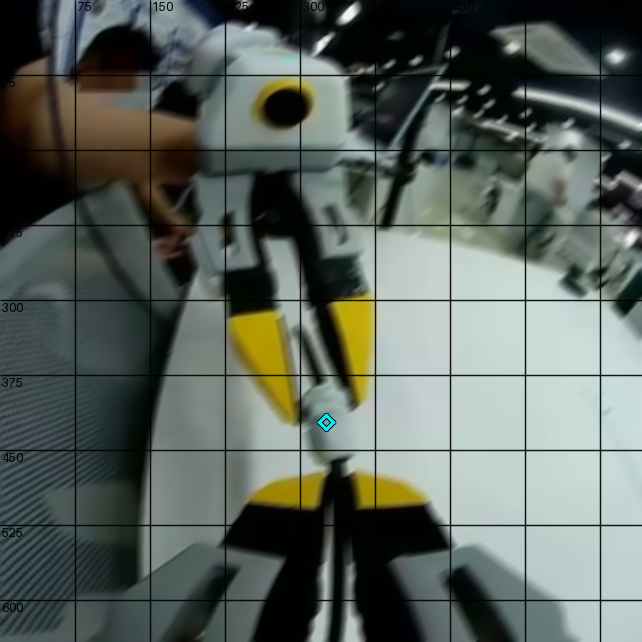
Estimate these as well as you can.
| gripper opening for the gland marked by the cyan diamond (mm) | 20 |
